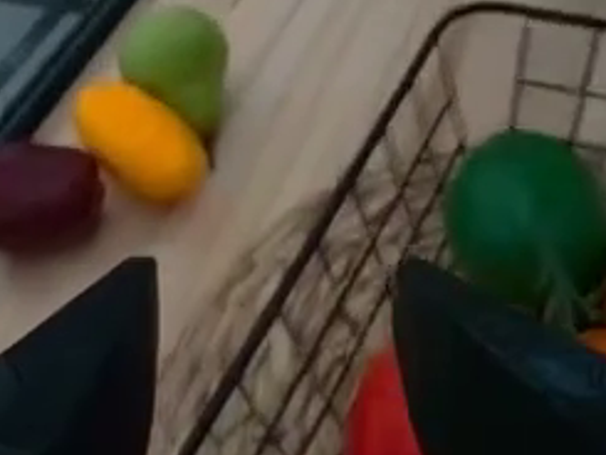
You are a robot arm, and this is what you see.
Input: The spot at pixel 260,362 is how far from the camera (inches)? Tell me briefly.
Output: The depth is 15.7 in.
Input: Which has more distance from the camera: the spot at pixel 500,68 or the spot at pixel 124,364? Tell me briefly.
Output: The spot at pixel 500,68 is deeper.
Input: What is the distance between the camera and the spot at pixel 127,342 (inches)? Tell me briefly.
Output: That's 3.2 in.
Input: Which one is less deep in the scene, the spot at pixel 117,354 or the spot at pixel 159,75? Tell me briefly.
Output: The spot at pixel 117,354 is the nearer one.
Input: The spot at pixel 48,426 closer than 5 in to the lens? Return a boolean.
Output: true
